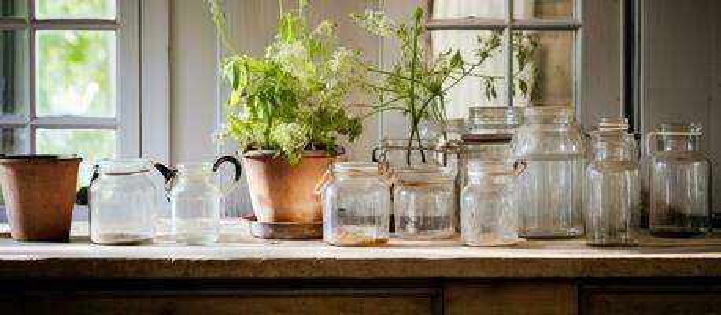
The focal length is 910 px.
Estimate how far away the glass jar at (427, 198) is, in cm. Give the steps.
Edge pixels: (423, 166), (423, 240)
True span ≈ 15.8 cm
Span in the image = 240 - 166 = 74 px
Distance from the camera = focal length · true span / span in the image = 910 · 15.8 / 74 = 194.3 cm
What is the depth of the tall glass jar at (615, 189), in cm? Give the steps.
Edge pixels: (612, 117), (612, 244)
True span ≈ 26.9 cm
Span in the image = 244 - 117 = 127 px
Distance from the camera = focal length · true span / span in the image = 910 · 26.9 / 127 = 192.7 cm
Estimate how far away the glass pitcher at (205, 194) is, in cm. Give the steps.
Edge pixels: (223, 155), (193, 244)
True span ≈ 20.1 cm
Span in the image = √((223 - 193)² + (244 - 155)²) = 94 px
Distance from the camera = focal length · true span / span in the image = 910 · 20.1 / 94 = 194.6 cm
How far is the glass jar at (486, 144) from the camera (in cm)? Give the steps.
Edge pixels: (481, 105), (462, 187)
True span ≈ 19.0 cm
Span in the image = √((481 - 462)² + (187 - 105)²) = 84 px
Distance from the camera = focal length · true span / span in the image = 910 · 19.0 / 84 = 205.8 cm
